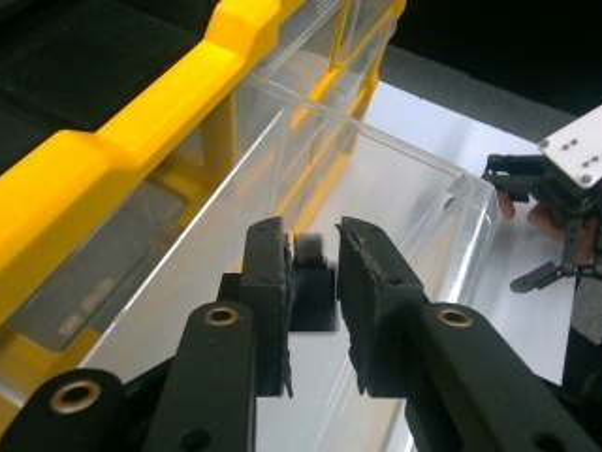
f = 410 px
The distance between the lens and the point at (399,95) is 0.606 metres.
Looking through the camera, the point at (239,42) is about 0.134 metres away.
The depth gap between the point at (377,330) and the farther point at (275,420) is 0.281 metres.
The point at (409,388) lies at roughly 0.075 metres from the camera.
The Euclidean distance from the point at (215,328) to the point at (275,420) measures 0.329 metres.
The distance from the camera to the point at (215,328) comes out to 0.067 metres.
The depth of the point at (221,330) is 0.066 metres.
